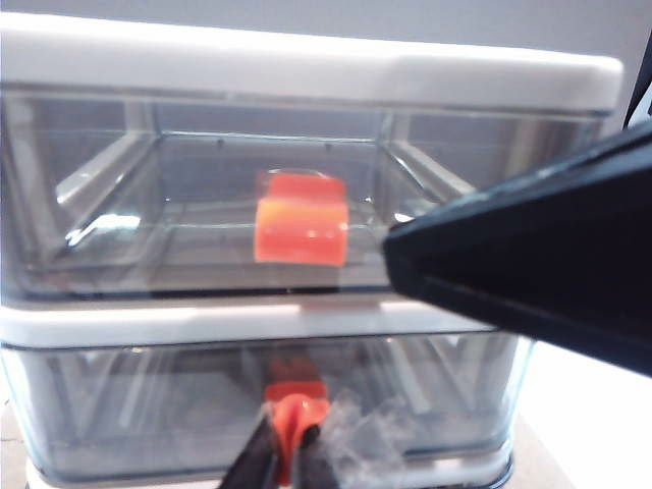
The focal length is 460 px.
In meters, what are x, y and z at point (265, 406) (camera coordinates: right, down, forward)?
(-0.017, 0.040, 0.115)

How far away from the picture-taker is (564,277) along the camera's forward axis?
2.68 inches

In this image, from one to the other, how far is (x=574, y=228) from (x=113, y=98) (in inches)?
3.17

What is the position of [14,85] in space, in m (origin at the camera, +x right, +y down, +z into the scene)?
(-0.056, -0.028, 0.081)

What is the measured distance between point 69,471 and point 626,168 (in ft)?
0.451

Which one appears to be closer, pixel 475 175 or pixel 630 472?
pixel 475 175

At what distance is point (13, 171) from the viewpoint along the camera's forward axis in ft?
0.296

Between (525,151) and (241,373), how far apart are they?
85 mm

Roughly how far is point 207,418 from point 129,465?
24 millimetres

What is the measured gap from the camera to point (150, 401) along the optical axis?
11.7cm

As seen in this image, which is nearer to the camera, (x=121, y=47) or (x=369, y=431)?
(x=121, y=47)

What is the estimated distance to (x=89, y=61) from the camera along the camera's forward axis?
8.2 cm

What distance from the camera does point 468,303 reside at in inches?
2.95

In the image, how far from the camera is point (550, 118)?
98mm

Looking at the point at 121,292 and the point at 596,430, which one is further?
the point at 596,430

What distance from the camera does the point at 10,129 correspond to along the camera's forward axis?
8.6 cm

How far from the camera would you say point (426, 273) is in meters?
0.080
